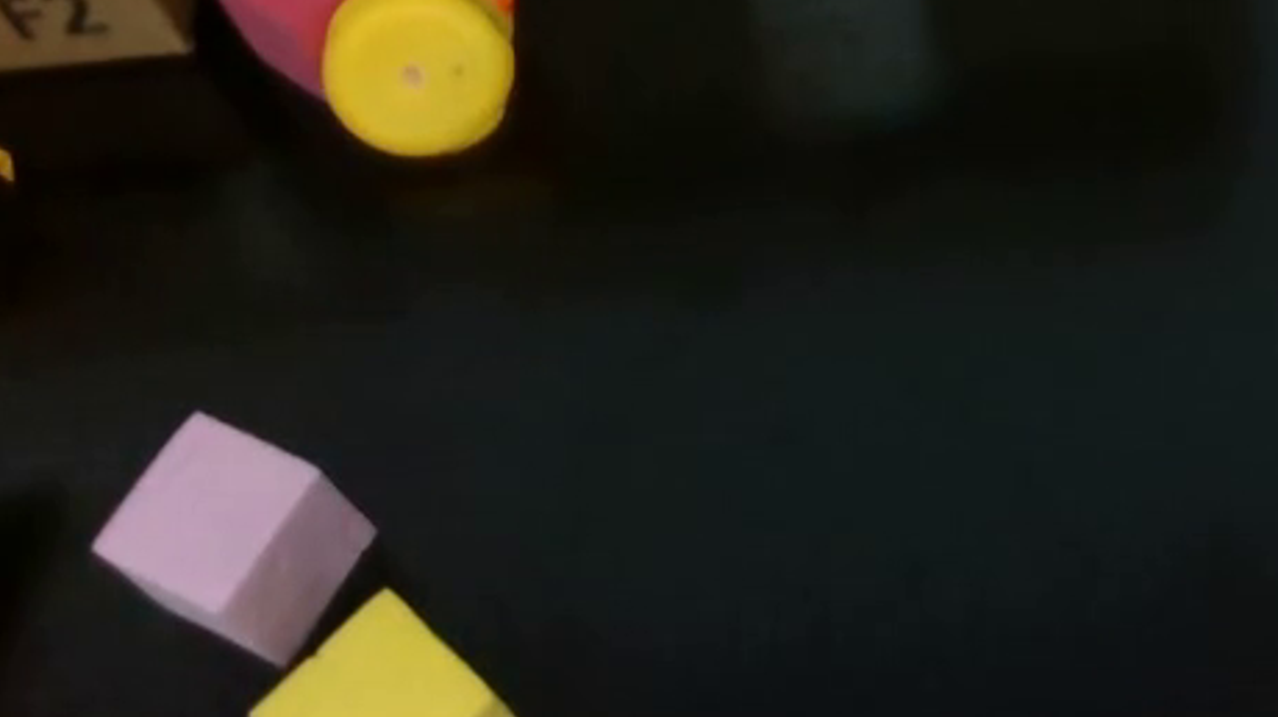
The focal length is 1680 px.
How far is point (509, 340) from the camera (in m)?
0.410
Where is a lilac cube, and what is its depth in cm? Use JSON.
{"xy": [237, 534], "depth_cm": 35.1}
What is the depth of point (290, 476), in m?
0.357
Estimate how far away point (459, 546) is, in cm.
38.2
